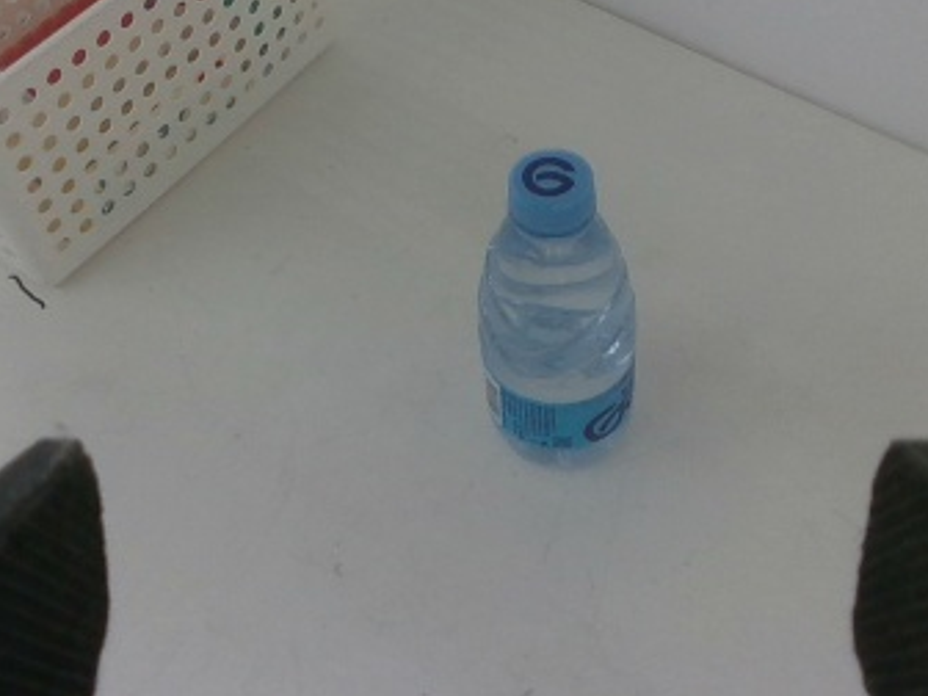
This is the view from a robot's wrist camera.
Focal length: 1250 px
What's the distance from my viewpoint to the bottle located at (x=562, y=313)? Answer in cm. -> 48 cm from the camera.
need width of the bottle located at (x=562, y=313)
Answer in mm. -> Close to 61 mm.
